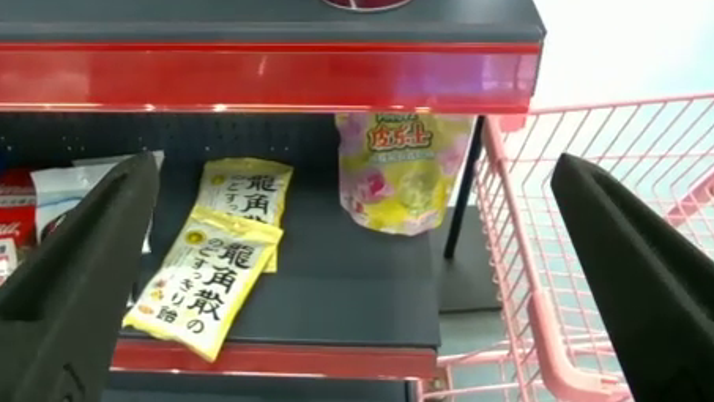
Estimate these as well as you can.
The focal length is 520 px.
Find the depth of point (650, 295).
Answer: 96 millimetres
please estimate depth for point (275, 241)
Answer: 680 millimetres
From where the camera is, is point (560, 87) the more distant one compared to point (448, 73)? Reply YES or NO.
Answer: YES
